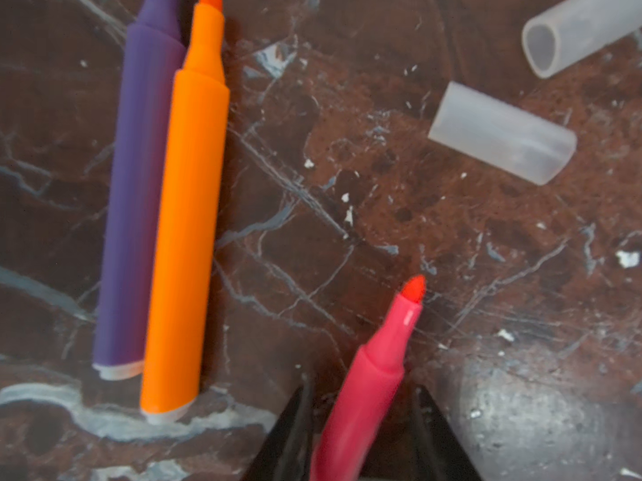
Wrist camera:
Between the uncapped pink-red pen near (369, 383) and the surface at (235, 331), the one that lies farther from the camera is the surface at (235, 331).
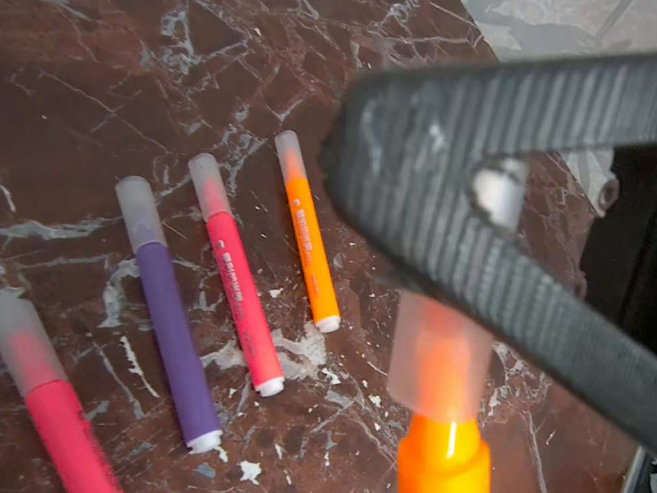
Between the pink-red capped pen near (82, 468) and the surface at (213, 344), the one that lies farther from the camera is the surface at (213, 344).
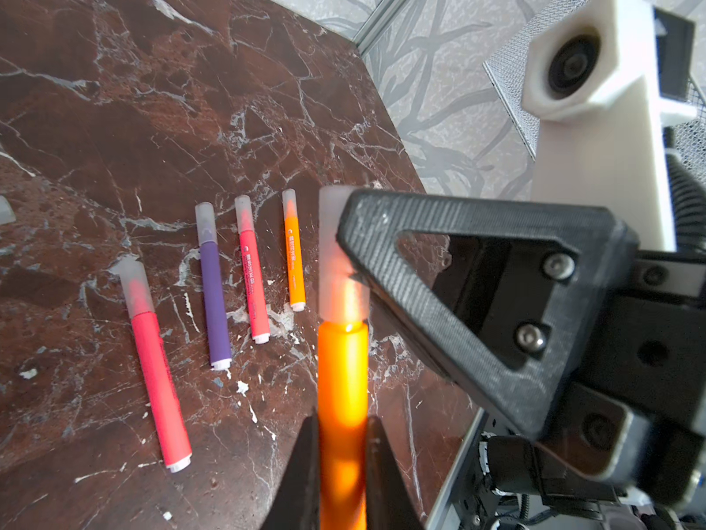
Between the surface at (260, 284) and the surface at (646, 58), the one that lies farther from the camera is the surface at (260, 284).
